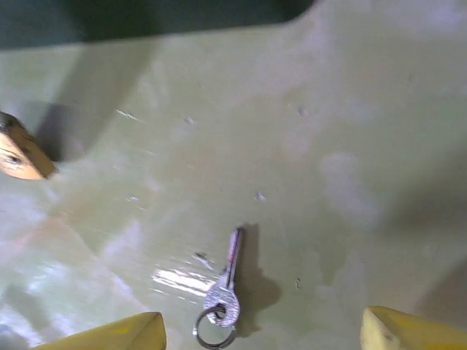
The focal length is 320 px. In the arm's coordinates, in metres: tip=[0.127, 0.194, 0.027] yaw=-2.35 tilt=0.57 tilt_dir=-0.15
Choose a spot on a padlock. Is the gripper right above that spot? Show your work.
Padlock: pixel (16, 153)
Going straight down, the gripper lands at: (280, 307)
Gap right in the picture ≈ -0.100 m
Gap up in the picture ≈ 0.057 m
Picture right, in the arm's axes = (cos(yaw), sin(yaw)) = (cos(-2.35), sin(-2.35)) = (-0.703, -0.711)
Picture up, in the arm's axes = (-sin(yaw), cos(yaw)) = (0.711, -0.703)
Move = gap right × picture right + gap up × picture up = -0.100 × (-0.703, -0.711) + 0.057 × (0.711, -0.703) = (0.111, 0.031) m
New position = tip + move = (0.127, 0.194) + (0.111, 0.031) = (0.238, 0.225) m
Distance to move = √(0.111² + 0.031²) = 0.115 m
Lined up (within 0.02 m)? 0.115 ≥ 0.02, so no
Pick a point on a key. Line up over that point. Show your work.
Key: pixel (222, 295)
Going straight down, the gripper lands at: (280, 307)
Gap right in the picture ≈ -0.020 m
Gap up in the picture ≈ 0.004 m
Picture right, in the arm's axes = (cos(yaw), sin(yaw)) = (cos(-2.35), sin(-2.35)) = (-0.703, -0.711)
Picture up, in the arm's axes = (-sin(yaw), cos(yaw)) = (0.711, -0.703)
Move = gap right × picture right + gap up × picture up = -0.020 × (-0.703, -0.711) + 0.004 × (0.711, -0.703) = (0.017, 0.011) m
New position = tip + move = (0.127, 0.194) + (0.017, 0.011) = (0.144, 0.205) m
Distance to move = √(0.017² + 0.011²) = 0.02025 m
Lined up to begin with (within 0.02 m)? 0.02025 ≥ 0.02, so no
